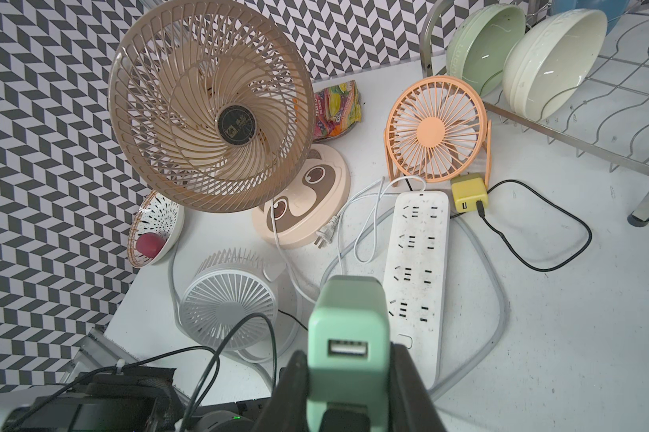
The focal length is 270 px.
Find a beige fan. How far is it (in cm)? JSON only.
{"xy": [214, 113], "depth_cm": 34.4}
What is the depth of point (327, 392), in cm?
7.8
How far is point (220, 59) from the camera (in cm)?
32.9
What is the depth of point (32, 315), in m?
0.53
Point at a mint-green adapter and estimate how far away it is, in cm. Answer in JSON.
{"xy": [348, 325], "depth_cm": 7.8}
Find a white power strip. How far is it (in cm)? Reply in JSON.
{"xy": [414, 271], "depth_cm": 34.0}
